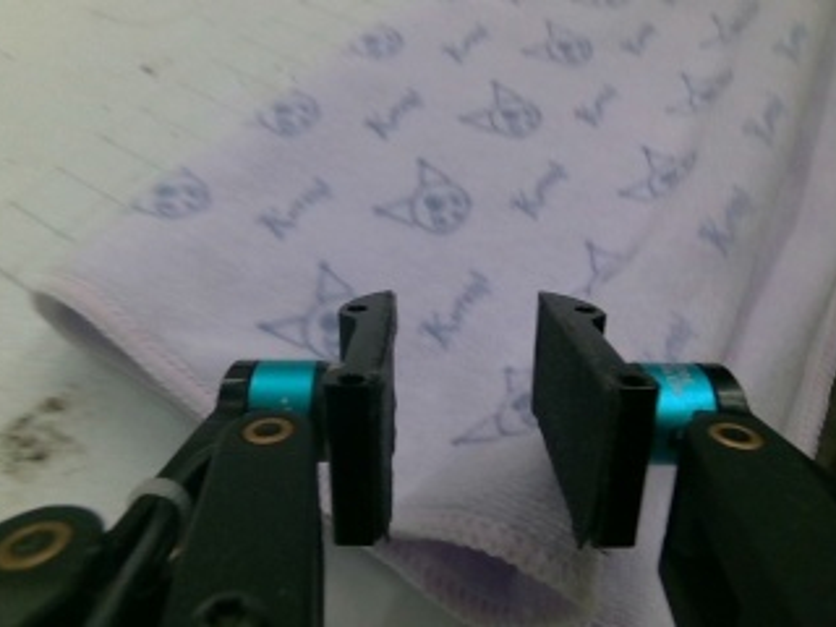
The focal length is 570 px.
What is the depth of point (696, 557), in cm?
6.8
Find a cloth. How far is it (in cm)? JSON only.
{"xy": [607, 150], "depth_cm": 21.5}
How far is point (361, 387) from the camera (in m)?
0.074
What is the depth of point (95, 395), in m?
0.151
